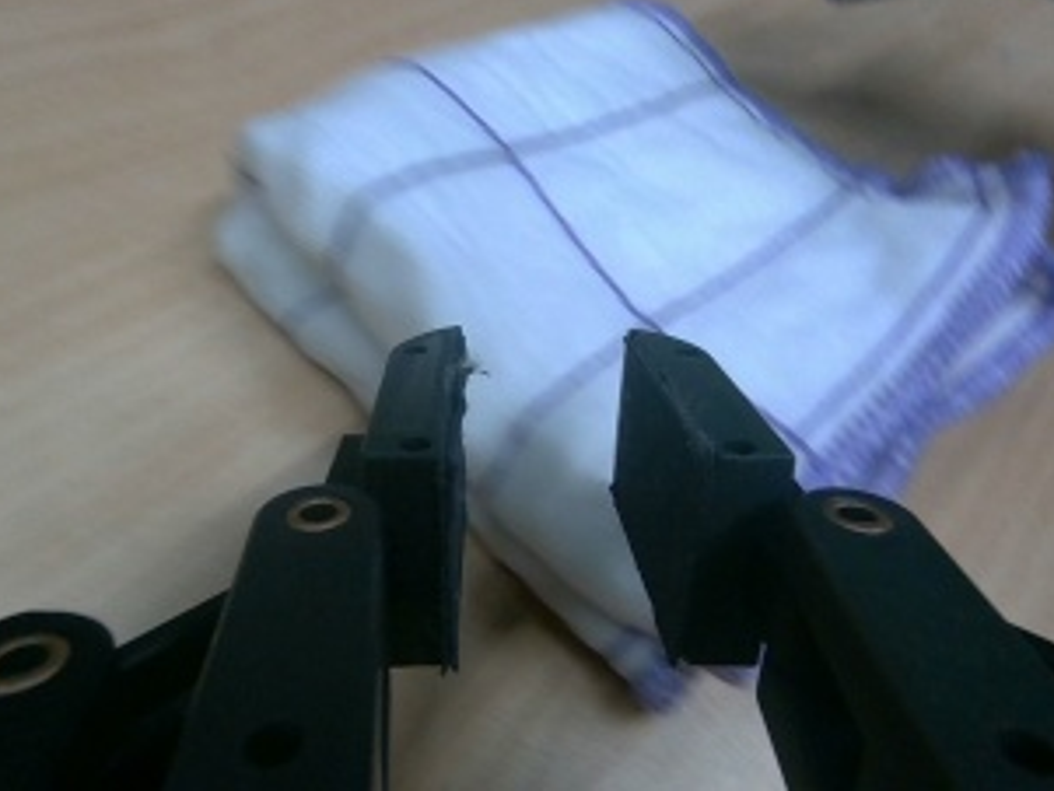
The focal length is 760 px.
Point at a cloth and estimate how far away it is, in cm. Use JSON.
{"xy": [642, 250], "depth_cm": 15.4}
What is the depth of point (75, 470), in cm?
12.4
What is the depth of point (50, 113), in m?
0.17
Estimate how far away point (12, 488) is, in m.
0.12
